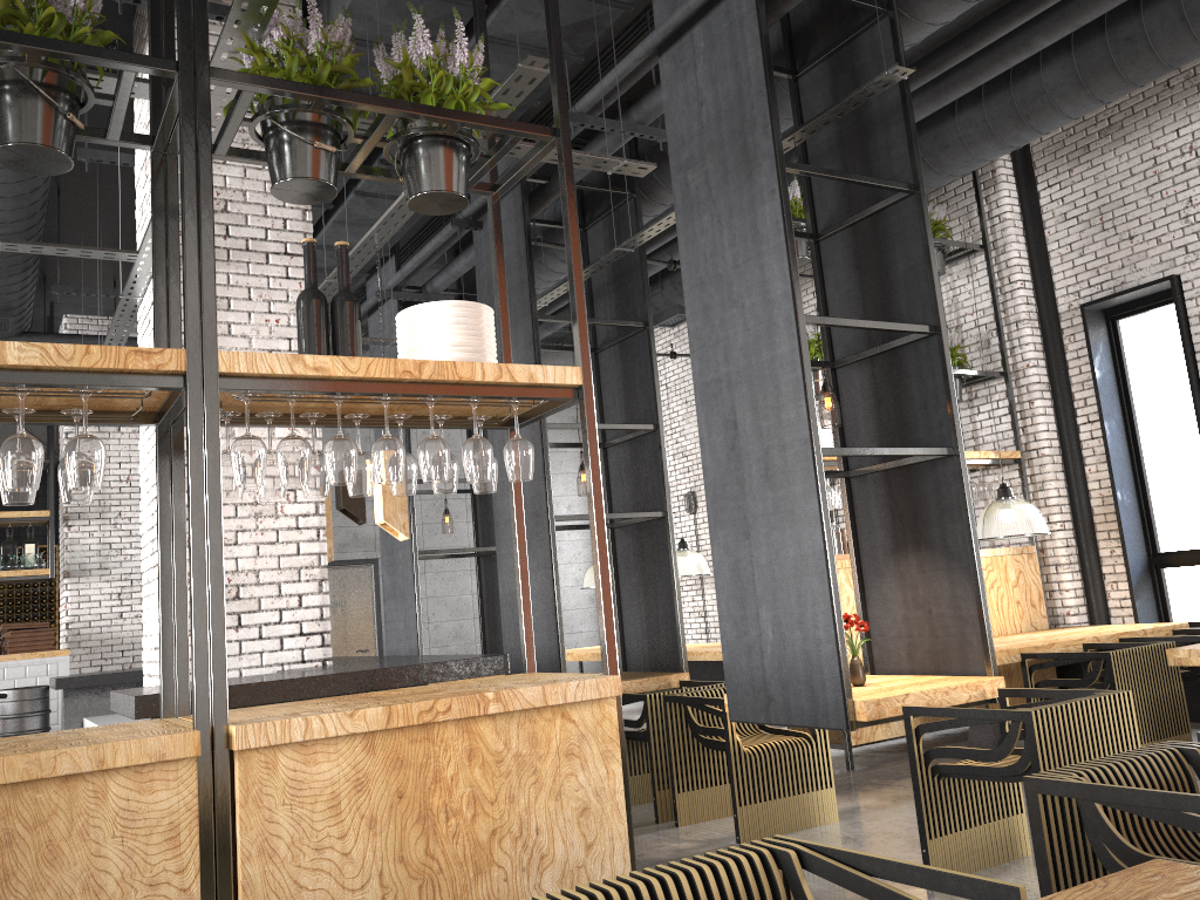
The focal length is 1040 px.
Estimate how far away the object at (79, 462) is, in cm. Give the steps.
Endpoints: (79, 409), (71, 502)
True size ~ 27.0 cm
Size in the image = sqrt((79 - 71)**2 + (502 - 409)**2) = 93 px
Distance = focal length * true size / size in the image = 1040 * 27.0 / 93 = 301.9 cm
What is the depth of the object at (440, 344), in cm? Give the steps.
Endpoints: (397, 345), (496, 346)
True size ~ 33.7 cm
Size in the image = sqrt((496 - 397)**2 + (346 - 345)**2) = 99 px
Distance = focal length * true size / size in the image = 1040 * 33.7 / 99 = 354.0 cm
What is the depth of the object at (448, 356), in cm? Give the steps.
Endpoints: (399, 352), (495, 356)
True size ~ 32.7 cm
Size in the image = sqrt((495 - 399)**2 + (356 - 352)**2) = 96 px
Distance = focal length * true size / size in the image = 1040 * 32.7 / 96 = 354.2 cm
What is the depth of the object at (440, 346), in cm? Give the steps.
Endpoints: (397, 347), (496, 349)
True size ~ 33.9 cm
Size in the image = sqrt((496 - 397)**2 + (349 - 347)**2) = 99 px
Distance = focal length * true size / size in the image = 1040 * 33.9 / 99 = 356.1 cm
